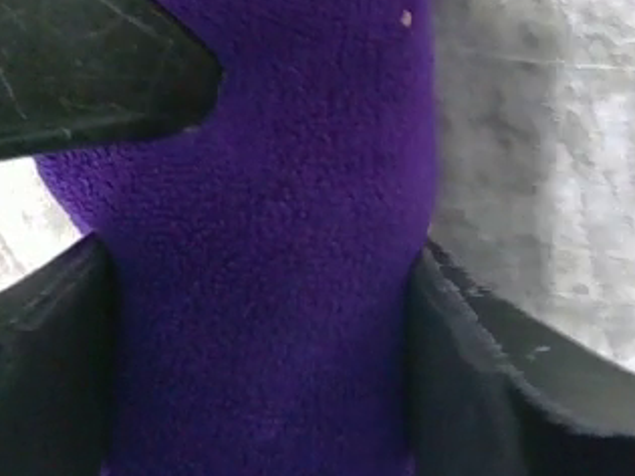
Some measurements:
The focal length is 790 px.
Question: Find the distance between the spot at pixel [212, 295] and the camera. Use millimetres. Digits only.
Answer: 125

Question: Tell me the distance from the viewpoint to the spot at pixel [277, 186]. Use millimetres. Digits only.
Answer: 122

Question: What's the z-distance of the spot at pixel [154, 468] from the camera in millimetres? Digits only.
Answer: 129

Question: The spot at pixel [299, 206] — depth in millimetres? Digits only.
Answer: 123

